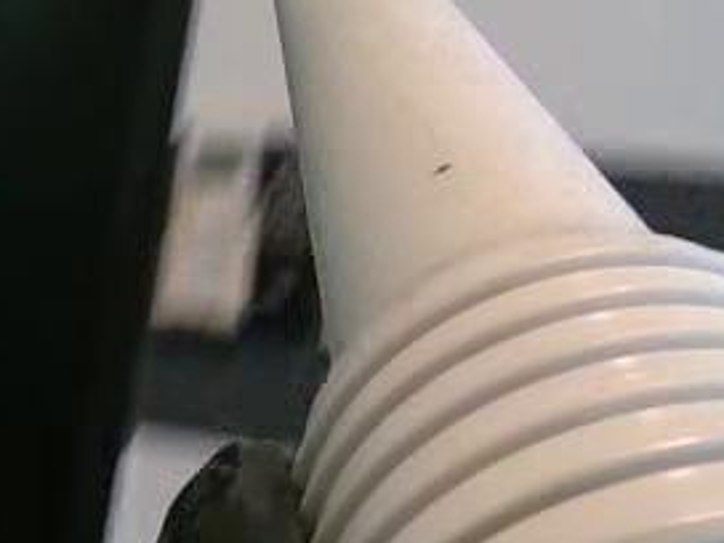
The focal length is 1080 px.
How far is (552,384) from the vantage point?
0.065m

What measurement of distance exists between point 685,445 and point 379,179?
1.81 inches

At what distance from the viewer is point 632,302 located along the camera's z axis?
72 millimetres

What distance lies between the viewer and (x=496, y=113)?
106mm

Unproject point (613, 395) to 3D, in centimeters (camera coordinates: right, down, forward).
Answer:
(1.4, 0.7, 6.4)

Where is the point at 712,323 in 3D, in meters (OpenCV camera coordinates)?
(0.022, 0.003, 0.071)

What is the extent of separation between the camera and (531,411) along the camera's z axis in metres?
0.064

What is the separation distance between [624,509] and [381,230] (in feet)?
0.134

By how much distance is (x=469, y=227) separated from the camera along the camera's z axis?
0.293ft

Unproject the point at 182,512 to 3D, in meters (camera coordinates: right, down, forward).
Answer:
(-0.012, 0.017, 0.073)

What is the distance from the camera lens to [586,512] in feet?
0.200

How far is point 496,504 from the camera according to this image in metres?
0.063

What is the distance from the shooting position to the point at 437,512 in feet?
0.217

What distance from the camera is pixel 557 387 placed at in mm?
65
